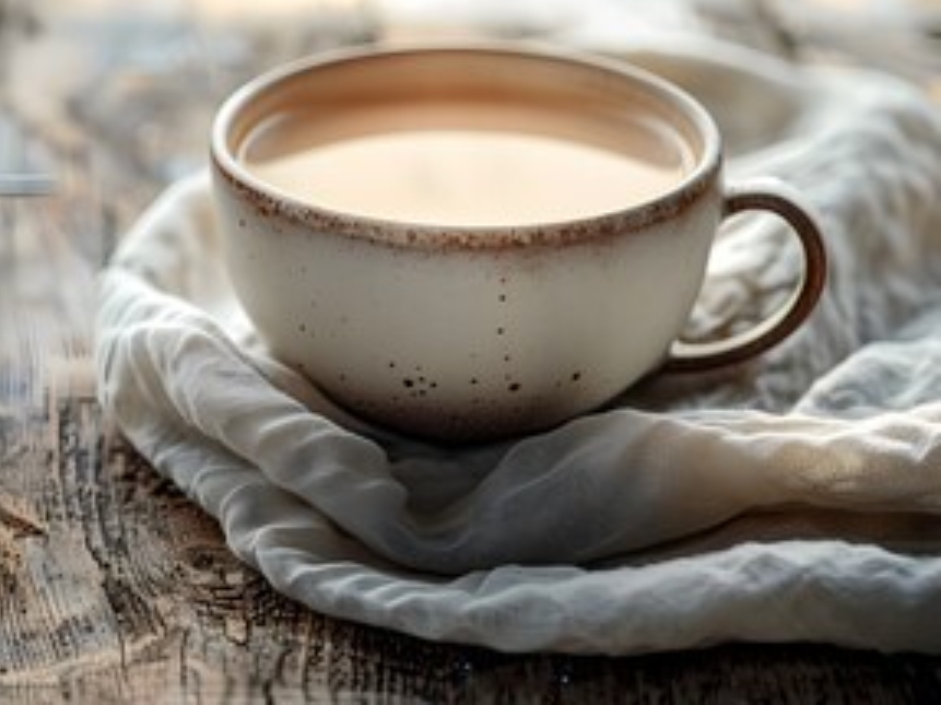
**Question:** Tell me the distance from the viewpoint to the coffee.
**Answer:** 25.8 in.

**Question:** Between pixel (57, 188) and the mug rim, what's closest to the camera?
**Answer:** The mug rim.

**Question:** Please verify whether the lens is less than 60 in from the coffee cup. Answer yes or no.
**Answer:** Yes.

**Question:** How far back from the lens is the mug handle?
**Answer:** 25.3 in.

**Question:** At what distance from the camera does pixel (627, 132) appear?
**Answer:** 25.8 in.

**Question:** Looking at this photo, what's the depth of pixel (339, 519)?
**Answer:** 23.5 in.

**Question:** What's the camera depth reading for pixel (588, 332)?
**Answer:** 23.8 in.

